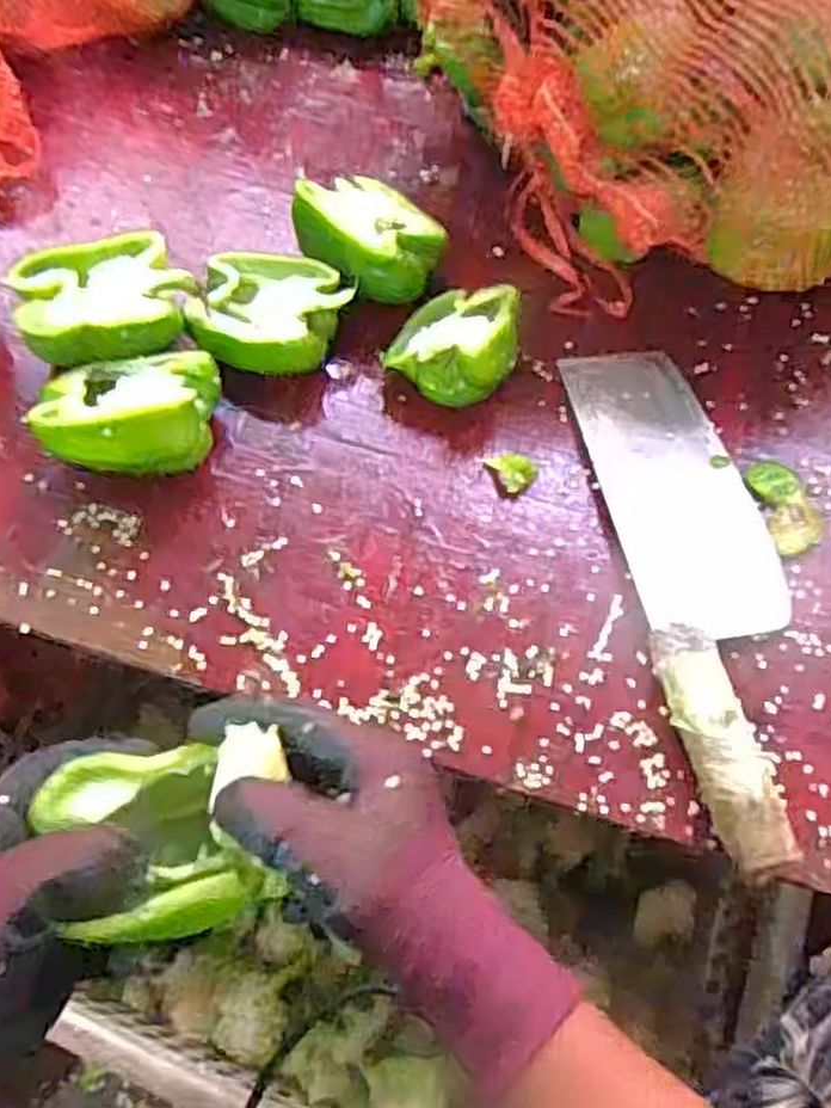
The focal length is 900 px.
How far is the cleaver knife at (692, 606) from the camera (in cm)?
50.3
